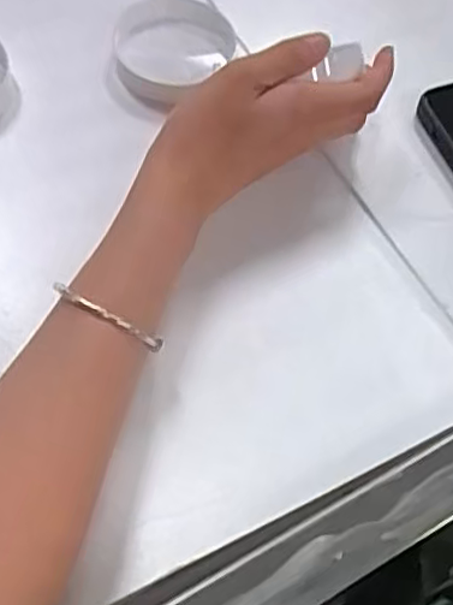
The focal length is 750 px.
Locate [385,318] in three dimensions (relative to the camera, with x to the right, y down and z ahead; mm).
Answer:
(86, 9, 398)

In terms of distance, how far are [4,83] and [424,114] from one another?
260mm

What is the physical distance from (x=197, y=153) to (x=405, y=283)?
13.5 cm

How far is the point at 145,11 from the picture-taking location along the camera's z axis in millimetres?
501

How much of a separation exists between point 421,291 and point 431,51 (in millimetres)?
250

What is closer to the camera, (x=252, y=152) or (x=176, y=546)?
(x=176, y=546)

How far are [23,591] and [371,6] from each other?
0.465 metres

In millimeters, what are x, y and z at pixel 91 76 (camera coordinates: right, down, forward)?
(-84, -141, 483)

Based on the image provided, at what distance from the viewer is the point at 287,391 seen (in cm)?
37.8

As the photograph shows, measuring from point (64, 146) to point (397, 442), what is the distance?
0.856 ft

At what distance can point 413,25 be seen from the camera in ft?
1.845

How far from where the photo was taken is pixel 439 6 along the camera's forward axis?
0.561 m

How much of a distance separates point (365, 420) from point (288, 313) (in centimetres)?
7.7

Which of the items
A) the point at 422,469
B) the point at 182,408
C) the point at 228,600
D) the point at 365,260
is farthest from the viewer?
the point at 365,260

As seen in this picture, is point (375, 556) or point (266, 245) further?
point (266, 245)

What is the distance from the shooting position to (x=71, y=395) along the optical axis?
32.6cm

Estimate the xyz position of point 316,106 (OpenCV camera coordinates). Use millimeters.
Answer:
(47, -101, 391)

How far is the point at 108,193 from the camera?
444mm

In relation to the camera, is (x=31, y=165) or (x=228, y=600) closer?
(x=228, y=600)

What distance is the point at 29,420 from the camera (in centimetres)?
31.6

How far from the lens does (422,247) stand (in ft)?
1.455

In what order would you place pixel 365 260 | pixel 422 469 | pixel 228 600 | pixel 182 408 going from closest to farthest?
pixel 228 600 < pixel 422 469 < pixel 182 408 < pixel 365 260

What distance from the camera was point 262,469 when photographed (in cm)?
35.3
